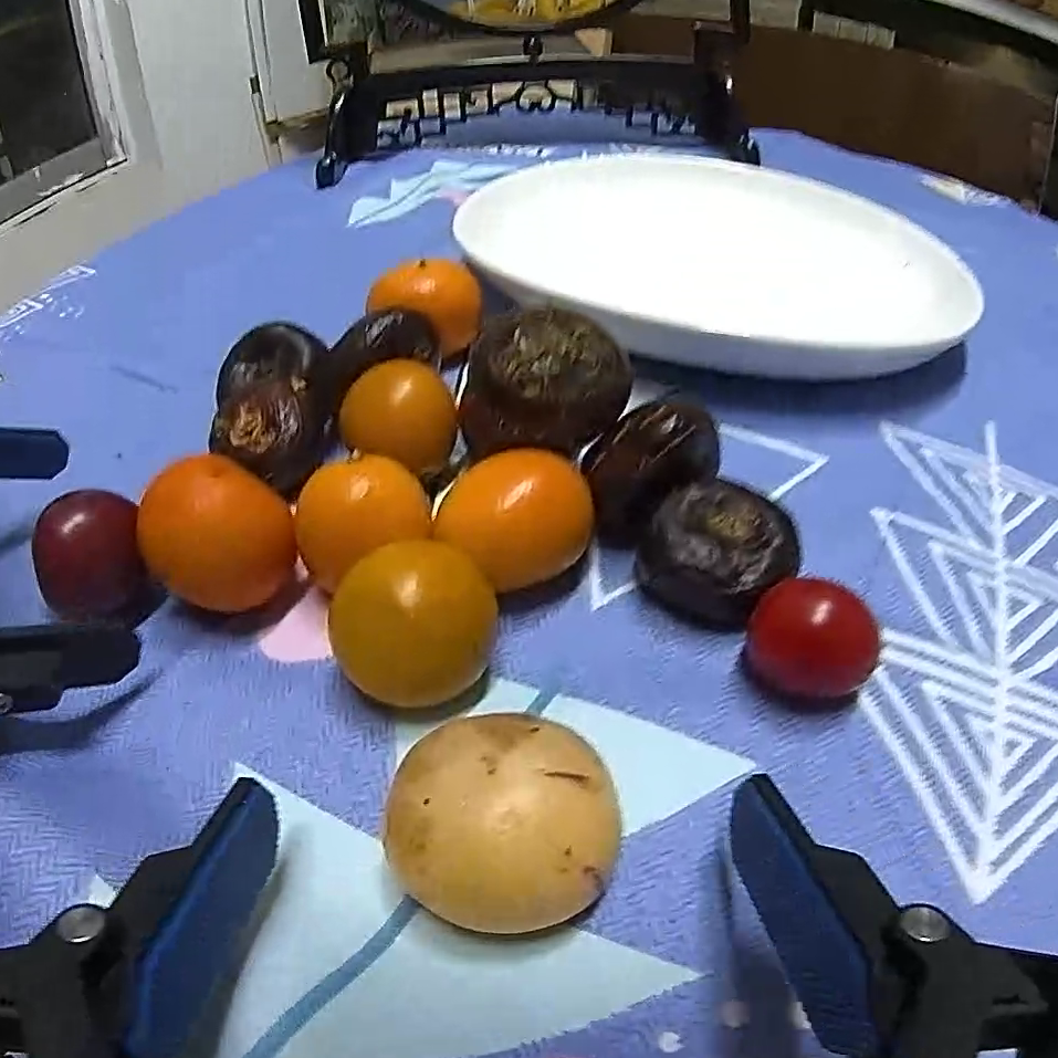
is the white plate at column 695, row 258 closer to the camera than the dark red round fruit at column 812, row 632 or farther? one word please Farther
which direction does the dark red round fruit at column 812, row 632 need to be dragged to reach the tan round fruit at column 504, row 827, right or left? Left
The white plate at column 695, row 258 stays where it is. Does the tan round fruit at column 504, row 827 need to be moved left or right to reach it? Right
